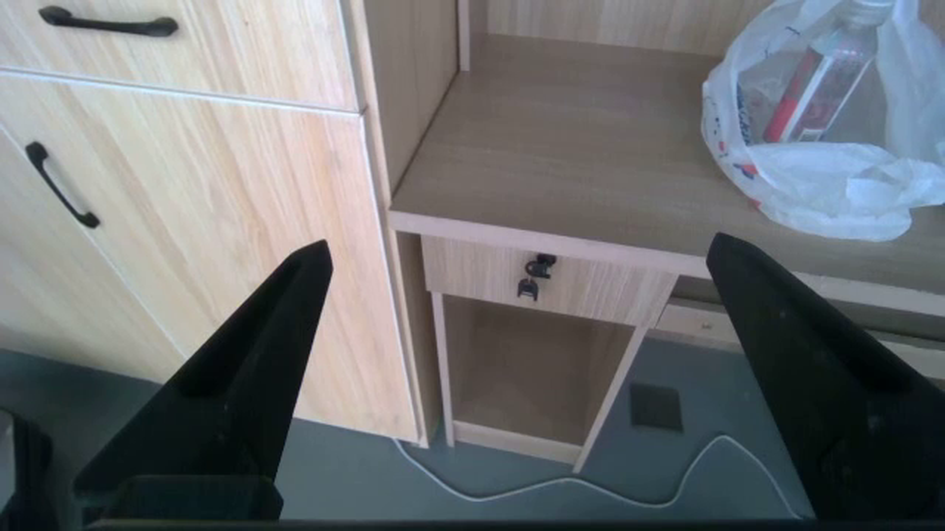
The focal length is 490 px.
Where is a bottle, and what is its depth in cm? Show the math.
Pixel: (842, 50)
Endpoints: (804, 55), (855, 86)
Apparent span = √((855 − 804)² + (86 − 55)²) = 60 px
Real span ≈ 5.7 cm
Depth = focal length × real span ÷ apparent span = 490 × 5.7 ÷ 60 = 46.5 cm
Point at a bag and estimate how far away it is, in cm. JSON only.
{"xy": [837, 189], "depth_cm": 45.0}
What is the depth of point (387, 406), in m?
0.846
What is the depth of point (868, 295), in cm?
47.3
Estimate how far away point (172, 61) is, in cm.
41.0
